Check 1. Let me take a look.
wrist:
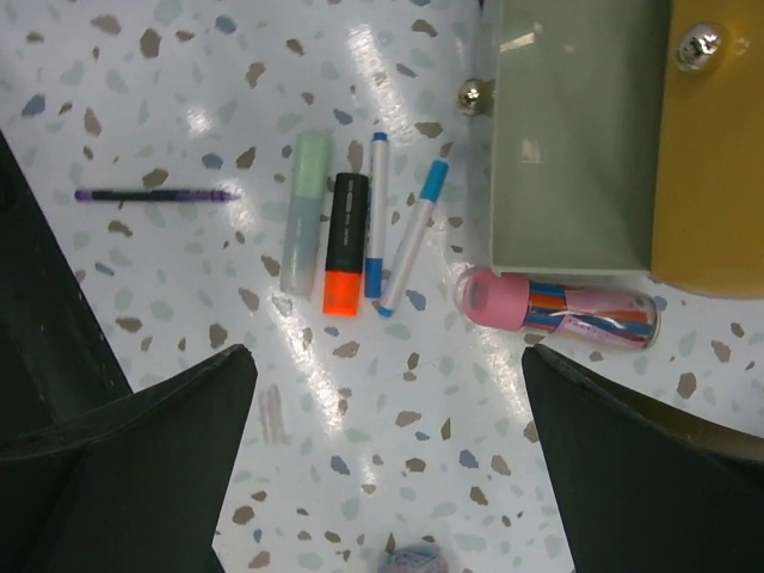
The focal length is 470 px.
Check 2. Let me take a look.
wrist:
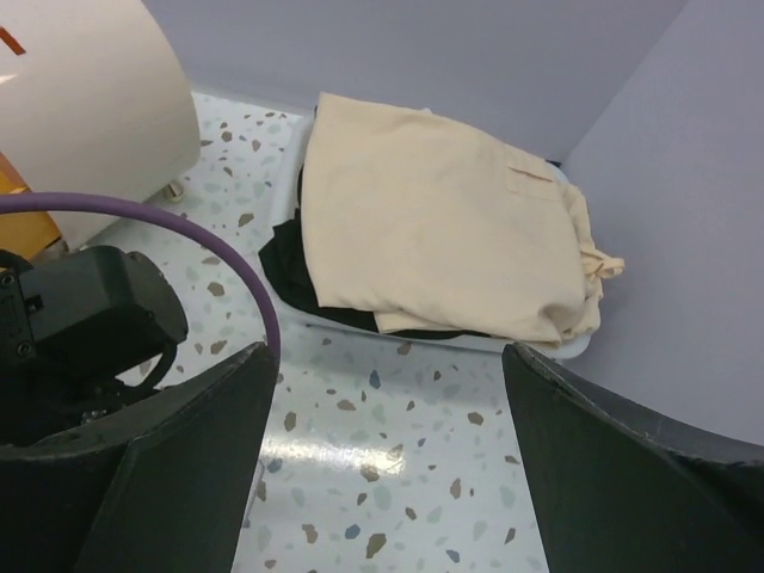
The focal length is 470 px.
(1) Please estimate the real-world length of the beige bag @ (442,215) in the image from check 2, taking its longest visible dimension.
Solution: 367 mm
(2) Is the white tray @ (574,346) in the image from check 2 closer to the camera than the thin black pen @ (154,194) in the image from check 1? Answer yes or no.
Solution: no
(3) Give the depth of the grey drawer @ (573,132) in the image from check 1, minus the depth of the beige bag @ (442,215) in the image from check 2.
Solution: -117 mm
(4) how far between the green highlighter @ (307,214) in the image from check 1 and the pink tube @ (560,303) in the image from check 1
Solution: 193 mm
